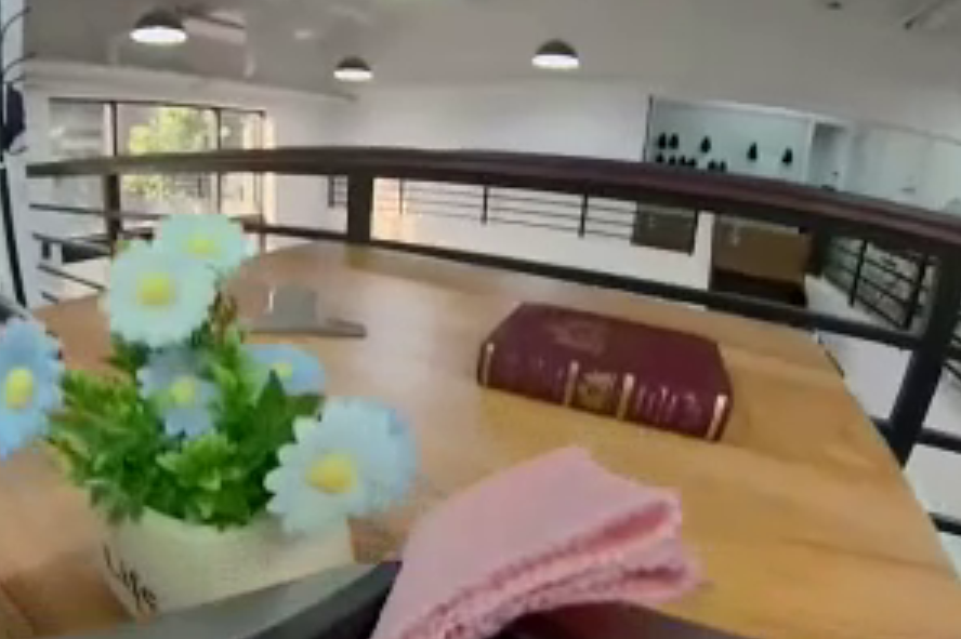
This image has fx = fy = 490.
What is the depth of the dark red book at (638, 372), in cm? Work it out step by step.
True size ~ 21.0 cm
Endpoints: (489, 339), (727, 393)
Size in the image = sqrt((727 - 489)**2 + (393 - 339)**2) = 244 px
Distance = focal length * true size / size in the image = 490 * 21.0 / 244 = 42.2 cm
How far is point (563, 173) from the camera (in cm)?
88.4
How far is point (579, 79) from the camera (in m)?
5.108
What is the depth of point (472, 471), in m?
0.331
